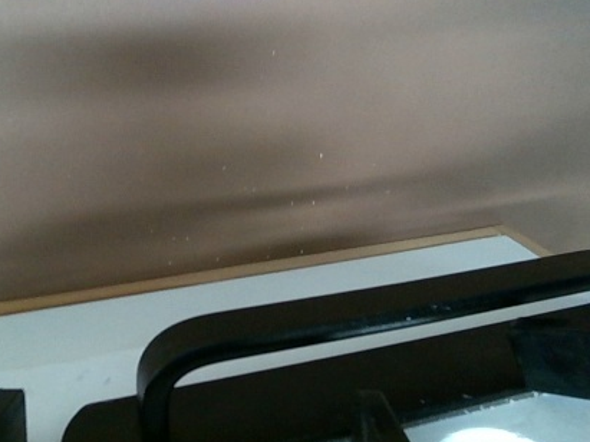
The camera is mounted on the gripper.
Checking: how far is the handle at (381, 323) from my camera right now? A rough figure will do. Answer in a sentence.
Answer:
I'd estimate 15 cm.
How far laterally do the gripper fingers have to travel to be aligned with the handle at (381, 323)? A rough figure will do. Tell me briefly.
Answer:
5 cm right, more or less.
